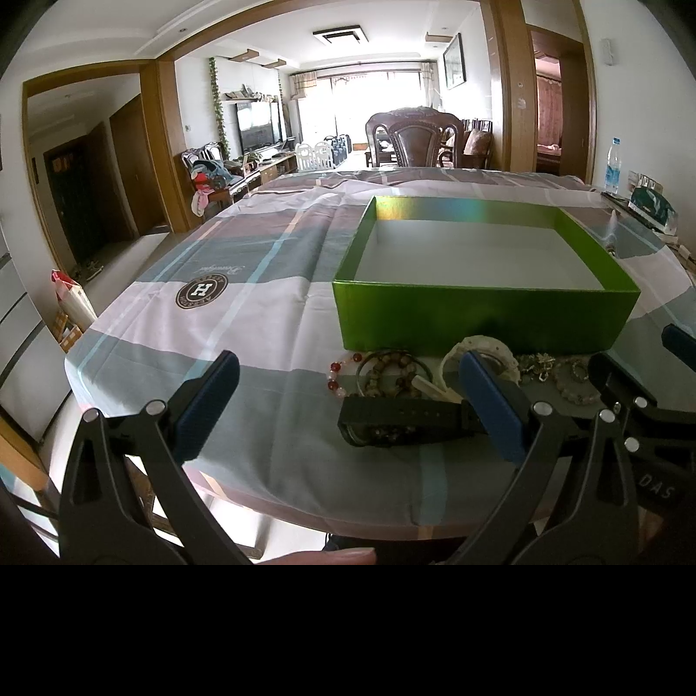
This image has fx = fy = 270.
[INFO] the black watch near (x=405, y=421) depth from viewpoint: 13.0 centimetres.
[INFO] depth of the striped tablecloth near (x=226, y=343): 24.4 centimetres.
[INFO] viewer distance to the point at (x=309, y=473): 13.6 centimetres.
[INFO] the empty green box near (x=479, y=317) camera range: 17.7 centimetres.
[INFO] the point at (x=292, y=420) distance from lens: 17.2 centimetres.
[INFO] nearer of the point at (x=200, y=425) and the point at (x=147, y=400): The point at (x=200, y=425).
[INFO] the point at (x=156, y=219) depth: 290.6 centimetres.
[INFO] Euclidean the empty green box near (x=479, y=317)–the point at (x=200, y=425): 18.2 centimetres.
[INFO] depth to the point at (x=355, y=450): 14.9 centimetres.
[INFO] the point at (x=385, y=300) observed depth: 18.8 centimetres.
